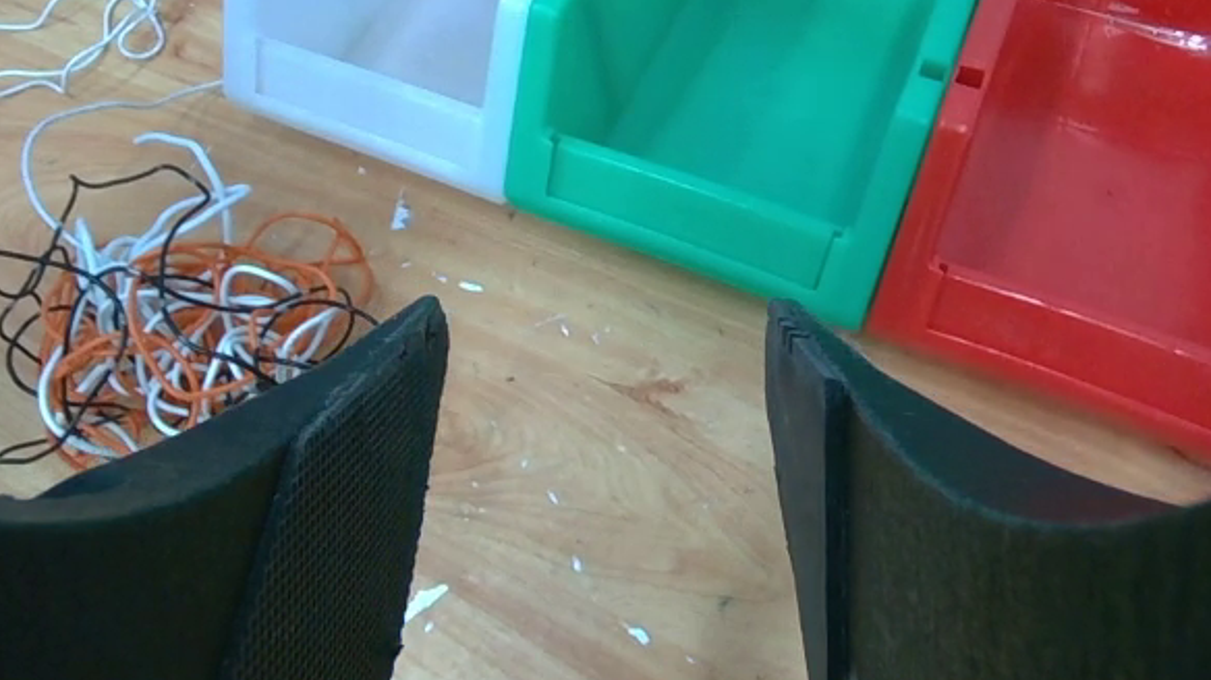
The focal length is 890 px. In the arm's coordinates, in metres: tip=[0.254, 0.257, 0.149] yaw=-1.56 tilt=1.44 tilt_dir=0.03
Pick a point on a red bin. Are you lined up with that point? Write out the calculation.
Red bin: pixel (1185, 249)
Spot straight below the gripper: (672, 524)
Offset right in the picture ≈ 0.169 m
Offset up in the picture ≈ 0.082 m
Picture right, in the arm's axes = (cos(yaw), sin(yaw)) = (cos(-1.56), sin(-1.56)) = (0.011, -1.000)
Picture up, in the arm's axes = (-sin(yaw), cos(yaw)) = (1.000, 0.011)
Move = offset right × picture right + offset up × picture up = 0.169 × (0.011, -1.000) + 0.082 × (1.000, 0.011) = (0.084, -0.168) m
New position = tip + move = (0.254, 0.257) + (0.084, -0.168) = (0.338, 0.089) m
Length of the move = √(0.084² + (-0.168)²) = 0.188 m
Lined up (within 0.02 m)? 0.188 ≥ 0.02, so no
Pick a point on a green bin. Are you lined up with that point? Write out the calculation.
Green bin: pixel (751, 11)
Spot straight below the gripper: (672, 524)
Offset right in the picture ≈ 0.035 m
Offset up in the picture ≈ 0.197 m
Picture right, in the arm's axes = (cos(yaw), sin(yaw)) = (cos(-1.56), sin(-1.56)) = (0.011, -1.000)
Picture up, in the arm's axes = (-sin(yaw), cos(yaw)) = (1.000, 0.011)
Move = offset right × picture right + offset up × picture up = 0.035 × (0.011, -1.000) + 0.197 × (1.000, 0.011) = (0.197, -0.033) m
New position = tip + move = (0.254, 0.257) + (0.197, -0.033) = (0.451, 0.224) m
Length of the move = √(0.197² + (-0.033)²) = 0.200 m
Lined up (within 0.02 m)? 0.200 ≥ 0.02, so no
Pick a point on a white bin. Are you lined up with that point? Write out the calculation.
White bin: pixel (374, 38)
Spot straight below the gripper: (672, 524)
Offset right in the picture ≈ -0.121 m
Offset up in the picture ≈ 0.195 m
Picture right, in the arm's axes = (cos(yaw), sin(yaw)) = (cos(-1.56), sin(-1.56)) = (0.011, -1.000)
Picture up, in the arm's axes = (-sin(yaw), cos(yaw)) = (1.000, 0.011)
Move = offset right × picture right + offset up × picture up = -0.121 × (0.011, -1.000) + 0.195 × (1.000, 0.011) = (0.194, 0.123) m
New position = tip + move = (0.254, 0.257) + (0.194, 0.123) = (0.448, 0.380) m
Length of the move = √(0.194² + 0.123²) = 0.230 m
Lined up (within 0.02 m)? 0.230 ≥ 0.02, so no
